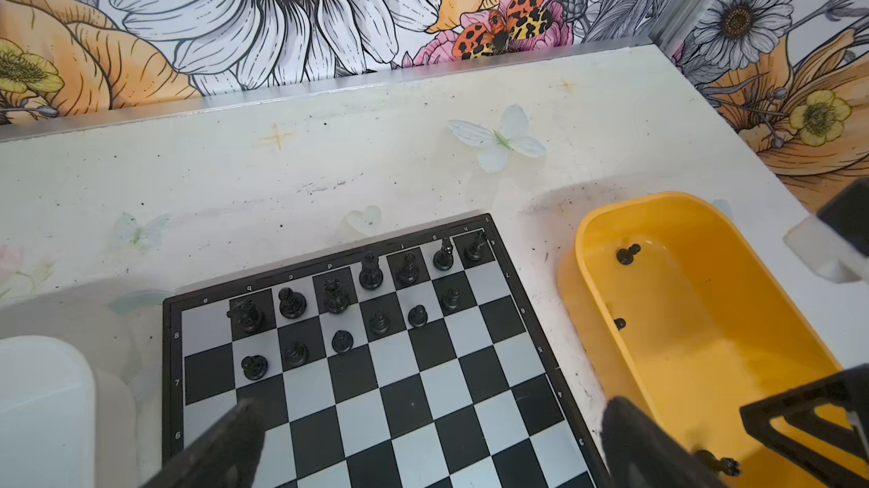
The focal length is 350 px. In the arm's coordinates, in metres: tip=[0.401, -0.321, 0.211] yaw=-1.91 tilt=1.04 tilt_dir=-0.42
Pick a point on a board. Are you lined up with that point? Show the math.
Board: pixel (428, 439)
Where the gripper would land if lowered vertically: (400, 447)
Gap right in the image ≈ 0.020 m
Gap up in the image ≈ 0.004 m
Image right, in the arm's axes = (cos(yaw), sin(yaw)) = (cos(-1.91), sin(-1.91)) = (-0.333, -0.943)
Image up, in the arm's axes = (-sin(yaw), cos(yaw)) = (0.943, -0.333)
Move = gap right · image right + gap up · image up = 0.020 · (-0.333, -0.943) + 0.004 · (0.943, -0.333) = (-0.003, -0.020) m
New position = tip + move = (0.401, -0.321) + (-0.003, -0.020) = (0.398, -0.341) m
Length of the move = √((-0.003)² + (-0.020)²) = 0.02022 m
Lined up (within 0.02 m)? 0.02022 ≥ 0.02, so no
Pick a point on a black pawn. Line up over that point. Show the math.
Black pawn: pixel (255, 363)
Where the gripper would land if lowered vertically: (400, 447)
Gap right in the image ≈ -0.102 m
Gap up in the image ≈ 0.047 m
Image right, in the arm's axes = (cos(yaw), sin(yaw)) = (cos(-1.91), sin(-1.91)) = (-0.333, -0.943)
Image up, in the arm's axes = (-sin(yaw), cos(yaw)) = (0.943, -0.333)
Move = gap right · image right + gap up · image up = -0.102 · (-0.333, -0.943) + 0.047 · (0.943, -0.333) = (0.078, 0.081) m
New position = tip + move = (0.401, -0.321) + (0.078, 0.081) = (0.479, -0.240) m
Length of the move = √(0.078² + 0.081²) = 0.112 m
Lined up to begin with (within 0.02 m)? 0.112 ≥ 0.02, so no
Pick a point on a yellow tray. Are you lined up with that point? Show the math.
Yellow tray: pixel (715, 344)
Where the gripper would land if lowered vertically: (400, 447)
Gap right in the image ≈ 0.289 m
Gap up in the image ≈ 0.073 m
Image right, in the arm's axes = (cos(yaw), sin(yaw)) = (cos(-1.91), sin(-1.91)) = (-0.333, -0.943)
Image up, in the arm's axes = (-sin(yaw), cos(yaw)) = (0.943, -0.333)
Move = gap right · image right + gap up · image up = 0.289 · (-0.333, -0.943) + 0.073 · (0.943, -0.333) = (-0.027, -0.297) m
New position = tip + move = (0.401, -0.321) + (-0.027, -0.297) = (0.374, -0.618) m
Length of the move = √((-0.027)² + (-0.297)²) = 0.298 m
Lined up (within 0.02 m)? 0.298 ≥ 0.02, so no
